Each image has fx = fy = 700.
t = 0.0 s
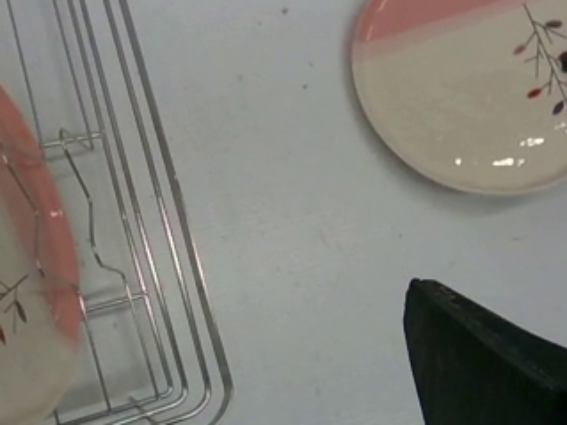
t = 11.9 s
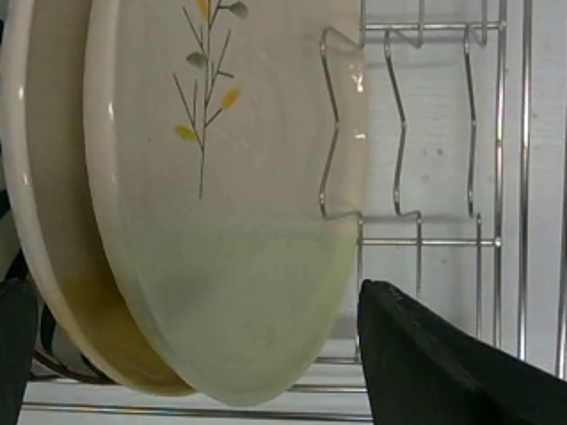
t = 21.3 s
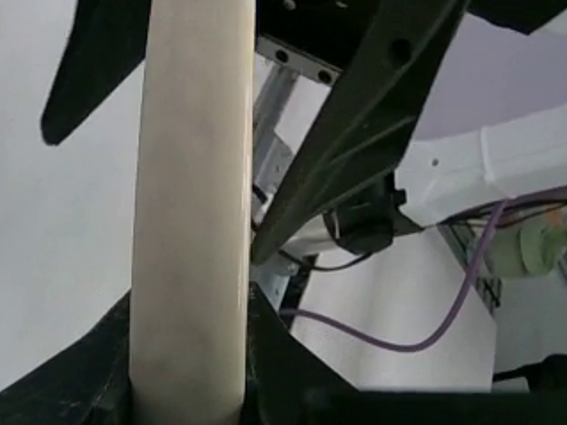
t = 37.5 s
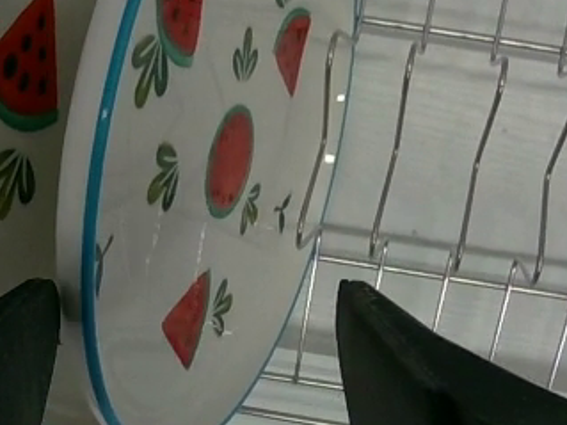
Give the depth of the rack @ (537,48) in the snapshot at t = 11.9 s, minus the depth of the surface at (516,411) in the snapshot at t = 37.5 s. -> 29.5 cm
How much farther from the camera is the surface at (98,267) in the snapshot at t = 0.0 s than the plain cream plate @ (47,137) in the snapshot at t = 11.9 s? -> 25.7 cm
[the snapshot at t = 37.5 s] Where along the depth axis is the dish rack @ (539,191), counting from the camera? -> Around 34.3 cm
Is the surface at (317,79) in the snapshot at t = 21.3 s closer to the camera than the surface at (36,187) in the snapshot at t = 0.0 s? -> Yes
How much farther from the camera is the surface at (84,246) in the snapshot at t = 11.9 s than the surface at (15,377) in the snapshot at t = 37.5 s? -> 7.8 cm
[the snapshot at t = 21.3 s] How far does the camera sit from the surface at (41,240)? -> Around 48.1 cm
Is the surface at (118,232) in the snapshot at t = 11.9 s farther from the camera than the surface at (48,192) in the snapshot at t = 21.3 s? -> No
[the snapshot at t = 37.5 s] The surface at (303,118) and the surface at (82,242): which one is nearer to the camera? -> The surface at (82,242)
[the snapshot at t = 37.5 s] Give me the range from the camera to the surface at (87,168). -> Around 15.1 cm
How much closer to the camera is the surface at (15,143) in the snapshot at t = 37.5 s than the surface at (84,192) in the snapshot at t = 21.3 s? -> 35.7 cm
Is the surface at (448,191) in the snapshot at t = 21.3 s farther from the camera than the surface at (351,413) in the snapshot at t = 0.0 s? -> Yes
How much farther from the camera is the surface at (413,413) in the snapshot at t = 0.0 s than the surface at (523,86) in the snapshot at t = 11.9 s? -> 11.6 cm
